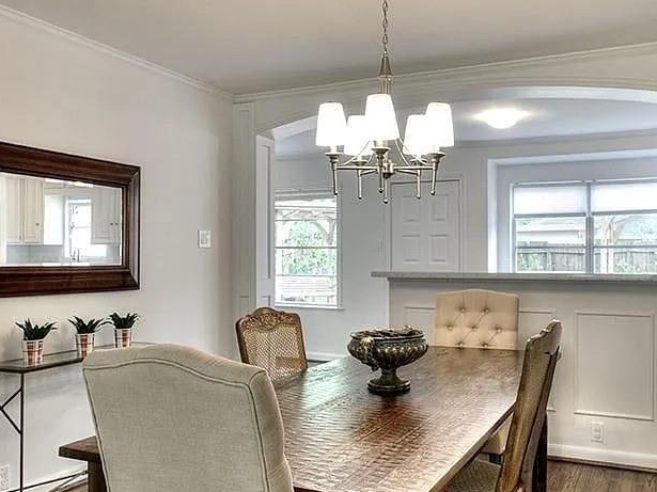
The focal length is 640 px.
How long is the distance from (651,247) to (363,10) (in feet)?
16.0

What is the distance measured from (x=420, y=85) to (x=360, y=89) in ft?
1.40

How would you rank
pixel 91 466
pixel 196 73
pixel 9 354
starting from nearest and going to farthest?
pixel 91 466, pixel 9 354, pixel 196 73

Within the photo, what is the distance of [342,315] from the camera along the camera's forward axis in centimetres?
733

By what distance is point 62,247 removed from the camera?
3.54 metres

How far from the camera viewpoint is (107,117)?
382 cm

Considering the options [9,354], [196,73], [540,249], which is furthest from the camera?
[540,249]

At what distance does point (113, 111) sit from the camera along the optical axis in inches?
152

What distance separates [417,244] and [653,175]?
2.61 metres

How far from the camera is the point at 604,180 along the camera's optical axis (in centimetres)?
676

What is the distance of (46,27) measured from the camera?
11.3 ft

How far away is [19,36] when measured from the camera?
336 centimetres

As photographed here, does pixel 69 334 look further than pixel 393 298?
No

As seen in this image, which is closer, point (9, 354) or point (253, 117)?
point (9, 354)

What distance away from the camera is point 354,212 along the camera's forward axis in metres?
7.37

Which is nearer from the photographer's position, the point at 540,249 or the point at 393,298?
the point at 393,298

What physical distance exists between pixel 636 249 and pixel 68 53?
5678 mm

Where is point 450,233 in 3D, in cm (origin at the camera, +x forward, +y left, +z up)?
(703, -136, 14)

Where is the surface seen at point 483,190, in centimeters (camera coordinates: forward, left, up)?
(690, -170, 61)

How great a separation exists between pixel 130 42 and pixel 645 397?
3.53 metres

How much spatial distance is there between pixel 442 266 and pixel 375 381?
4.71 meters

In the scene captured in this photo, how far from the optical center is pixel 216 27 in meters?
3.41

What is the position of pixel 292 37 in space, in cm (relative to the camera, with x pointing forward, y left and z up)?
(354, 19, 113)
